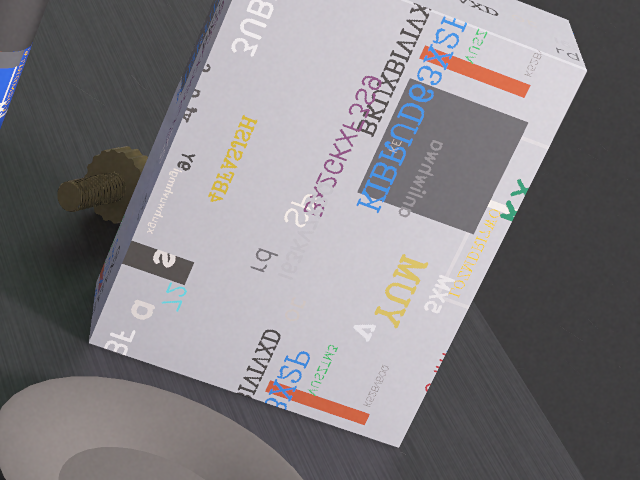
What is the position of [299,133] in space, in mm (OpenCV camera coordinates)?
(-9, -47, 977)

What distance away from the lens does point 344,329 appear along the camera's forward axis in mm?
1022

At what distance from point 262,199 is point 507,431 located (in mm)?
205

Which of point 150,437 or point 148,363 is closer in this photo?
point 150,437

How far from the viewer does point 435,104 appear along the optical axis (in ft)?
3.192

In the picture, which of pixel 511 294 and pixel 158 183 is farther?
pixel 511 294

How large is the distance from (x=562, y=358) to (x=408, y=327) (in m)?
2.418

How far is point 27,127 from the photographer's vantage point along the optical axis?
3.928 ft

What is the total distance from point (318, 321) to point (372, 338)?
0.088 feet

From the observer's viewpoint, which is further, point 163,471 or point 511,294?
point 511,294

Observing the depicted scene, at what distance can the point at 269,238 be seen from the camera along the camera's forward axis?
1.000 m

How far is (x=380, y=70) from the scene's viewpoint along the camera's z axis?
0.965m

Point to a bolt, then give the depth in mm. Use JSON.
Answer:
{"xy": [105, 184], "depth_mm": 1114}

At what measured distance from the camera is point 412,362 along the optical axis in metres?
1.031

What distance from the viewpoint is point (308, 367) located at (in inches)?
40.57

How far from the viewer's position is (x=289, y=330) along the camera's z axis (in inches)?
40.21

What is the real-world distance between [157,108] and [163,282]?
0.979 ft

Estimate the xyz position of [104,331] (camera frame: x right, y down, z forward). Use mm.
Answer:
(-99, 42, 1019)
